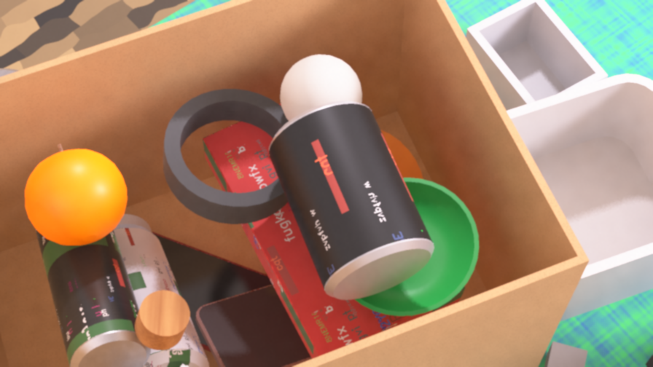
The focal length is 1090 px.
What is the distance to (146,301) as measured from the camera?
693 millimetres

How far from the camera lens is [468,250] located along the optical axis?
28.89 inches

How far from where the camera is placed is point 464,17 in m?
0.996

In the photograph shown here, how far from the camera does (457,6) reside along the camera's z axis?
100.2 cm

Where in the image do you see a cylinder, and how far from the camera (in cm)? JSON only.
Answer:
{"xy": [162, 320], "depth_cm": 68.9}

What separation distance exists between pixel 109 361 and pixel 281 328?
15.2 cm

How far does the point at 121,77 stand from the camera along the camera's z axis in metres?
0.755

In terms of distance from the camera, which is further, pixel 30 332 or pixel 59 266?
pixel 30 332

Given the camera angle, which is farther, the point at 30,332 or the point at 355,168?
the point at 30,332

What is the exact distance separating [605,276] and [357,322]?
0.194 meters

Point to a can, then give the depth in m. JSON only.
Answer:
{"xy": [94, 303], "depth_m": 0.711}

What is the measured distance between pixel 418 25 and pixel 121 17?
1452 millimetres

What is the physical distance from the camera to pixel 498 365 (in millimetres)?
776

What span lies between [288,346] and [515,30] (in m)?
0.350

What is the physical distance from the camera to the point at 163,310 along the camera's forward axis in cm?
69.3

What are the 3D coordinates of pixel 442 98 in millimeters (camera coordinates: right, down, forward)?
(85, -62, 802)

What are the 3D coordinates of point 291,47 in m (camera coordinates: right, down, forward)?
(-0.025, -0.100, 0.804)

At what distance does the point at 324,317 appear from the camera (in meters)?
0.739

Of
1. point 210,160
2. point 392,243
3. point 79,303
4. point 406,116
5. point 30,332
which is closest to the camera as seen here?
point 392,243
